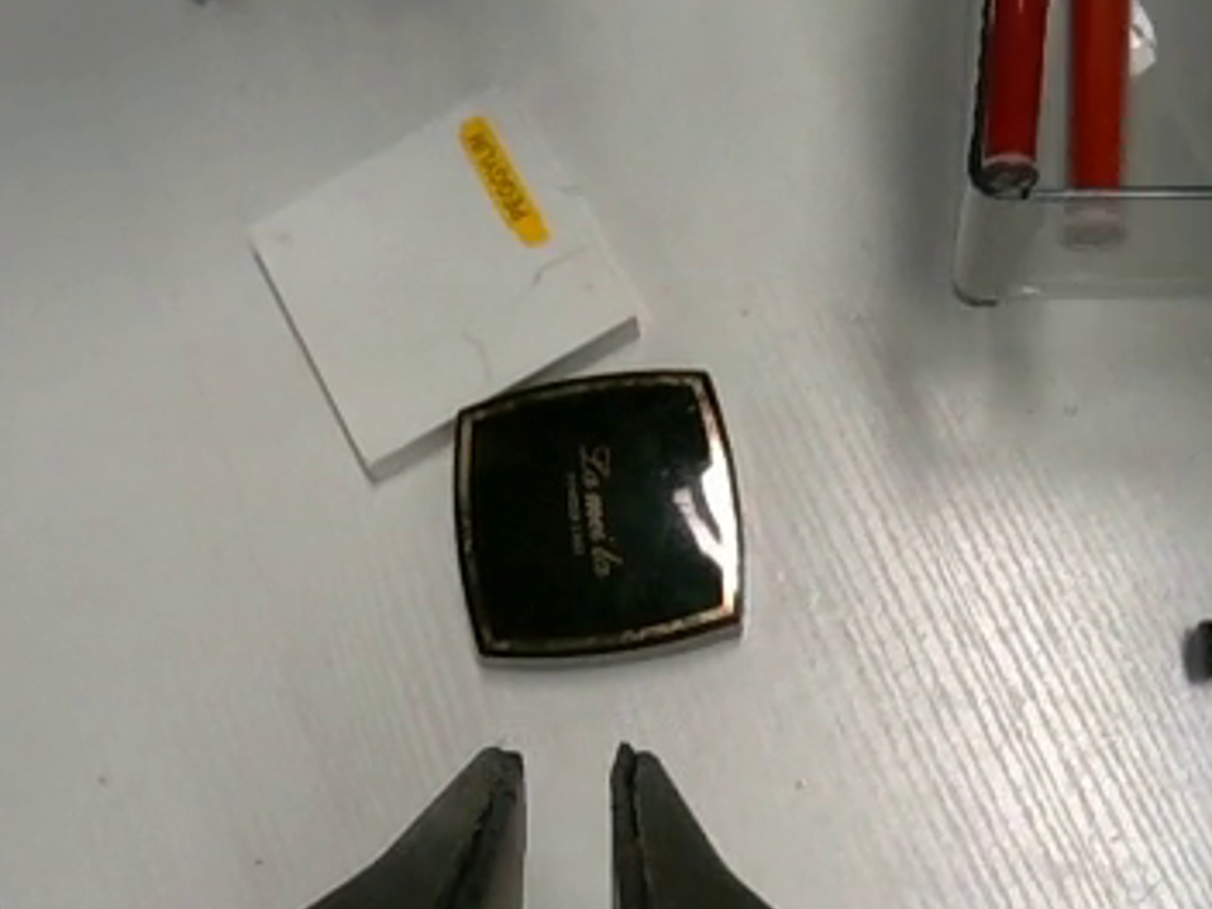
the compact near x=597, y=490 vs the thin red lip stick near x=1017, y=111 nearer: thin red lip stick
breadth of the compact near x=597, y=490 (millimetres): 65
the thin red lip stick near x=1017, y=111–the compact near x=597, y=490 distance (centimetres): 12
